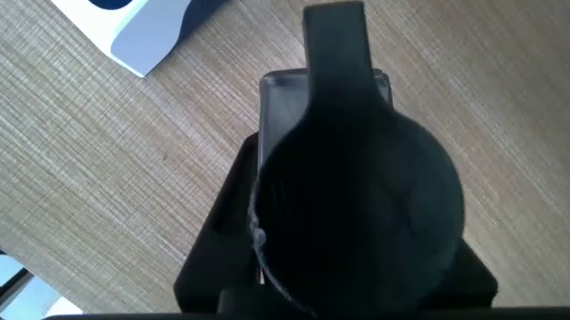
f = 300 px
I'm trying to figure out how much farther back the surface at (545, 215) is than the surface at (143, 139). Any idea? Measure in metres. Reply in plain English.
Depth-wise, the surface at (545, 215) exceeds the surface at (143, 139) by 0.037 m.
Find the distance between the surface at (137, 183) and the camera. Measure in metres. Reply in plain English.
The camera sees the surface at (137, 183) at a depth of 0.170 m.
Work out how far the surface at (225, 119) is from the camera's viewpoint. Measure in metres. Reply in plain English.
The distance between the camera and the surface at (225, 119) comes out to 0.171 m.
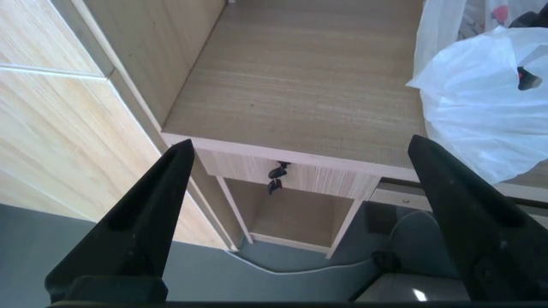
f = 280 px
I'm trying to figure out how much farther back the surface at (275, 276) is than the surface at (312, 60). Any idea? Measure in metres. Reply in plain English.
Depth-wise, the surface at (275, 276) exceeds the surface at (312, 60) by 0.489 m.
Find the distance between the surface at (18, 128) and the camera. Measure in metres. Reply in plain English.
The camera sees the surface at (18, 128) at a depth of 0.415 m.
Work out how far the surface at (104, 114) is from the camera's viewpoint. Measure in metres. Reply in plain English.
The distance between the camera and the surface at (104, 114) comes out to 0.346 m.
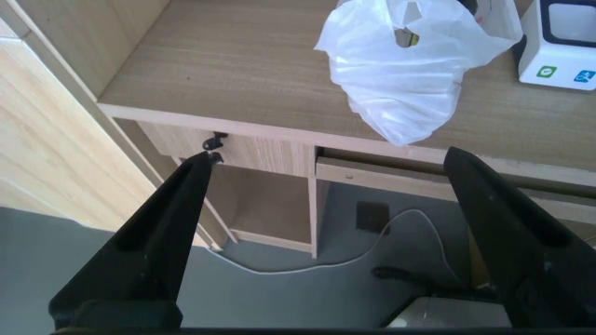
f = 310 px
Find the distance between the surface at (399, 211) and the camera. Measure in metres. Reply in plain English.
The camera sees the surface at (399, 211) at a depth of 1.062 m.
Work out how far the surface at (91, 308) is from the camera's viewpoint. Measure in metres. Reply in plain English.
The distance between the camera and the surface at (91, 308) comes out to 0.063 m.
